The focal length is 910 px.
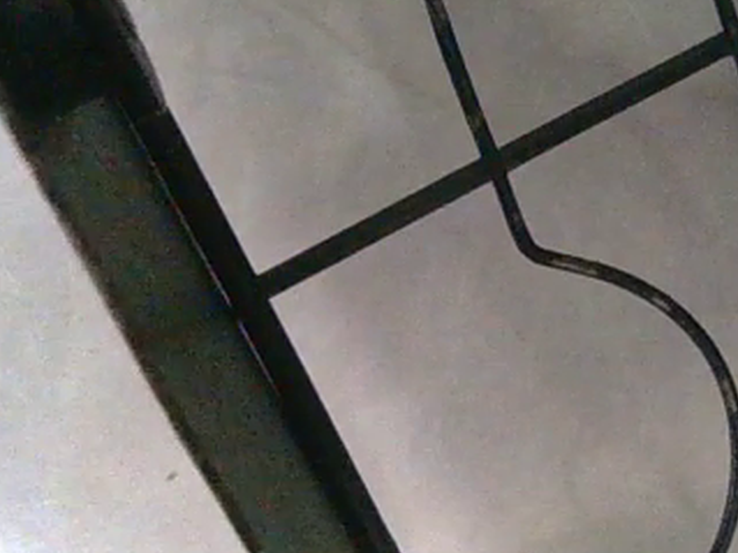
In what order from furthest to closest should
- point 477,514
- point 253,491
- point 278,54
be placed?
point 477,514 > point 278,54 > point 253,491

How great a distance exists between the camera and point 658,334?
14.3 cm

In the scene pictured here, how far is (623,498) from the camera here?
149mm

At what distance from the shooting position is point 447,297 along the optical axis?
0.445 ft

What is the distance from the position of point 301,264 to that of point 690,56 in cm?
6.5

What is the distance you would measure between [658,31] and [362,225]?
0.170 feet

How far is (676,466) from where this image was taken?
14.9cm

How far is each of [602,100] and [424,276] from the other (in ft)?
0.121

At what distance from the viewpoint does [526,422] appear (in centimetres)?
14.3

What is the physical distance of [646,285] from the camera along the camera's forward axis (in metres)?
0.140

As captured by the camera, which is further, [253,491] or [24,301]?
[24,301]

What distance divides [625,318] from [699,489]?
0.035m

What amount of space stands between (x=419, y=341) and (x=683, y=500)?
56mm

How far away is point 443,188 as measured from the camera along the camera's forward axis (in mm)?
132

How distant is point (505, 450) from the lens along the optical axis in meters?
0.143

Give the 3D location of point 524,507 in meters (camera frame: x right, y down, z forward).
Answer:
(0.025, 0.038, 0.146)

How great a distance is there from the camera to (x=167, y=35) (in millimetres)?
121

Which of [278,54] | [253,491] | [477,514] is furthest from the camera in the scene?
[477,514]

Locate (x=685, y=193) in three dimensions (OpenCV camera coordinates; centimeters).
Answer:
(4.9, -1.3, 13.8)

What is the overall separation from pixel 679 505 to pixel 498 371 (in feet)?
0.139

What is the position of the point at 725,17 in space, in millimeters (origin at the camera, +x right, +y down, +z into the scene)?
(53, -39, 132)

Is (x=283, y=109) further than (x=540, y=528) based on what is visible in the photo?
No
